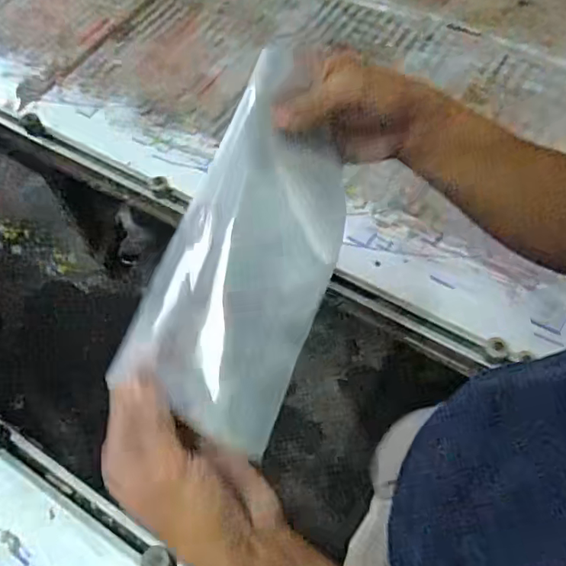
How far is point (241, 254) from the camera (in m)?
0.332
